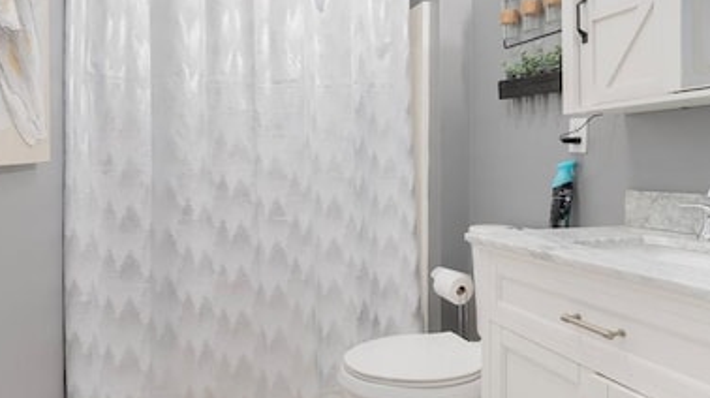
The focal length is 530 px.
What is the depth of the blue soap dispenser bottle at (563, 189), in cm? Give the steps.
Edge pixels: (567, 159), (558, 228)
Actual size: about 22.4 cm
Size in pixels = sqrt((567 - 558)^2 + (228 - 159)^2) = 70 px
Depth = focal length * actual size / size in pixels = 530 * 22.4 / 70 = 169.6 cm
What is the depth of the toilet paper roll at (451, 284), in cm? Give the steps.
Edge pixels: (430, 284), (474, 284)
Actual size: about 16.3 cm
Size in pixels = 474 - 430 = 44 px
Depth = focal length * actual size / size in pixels = 530 * 16.3 / 44 = 196.3 cm
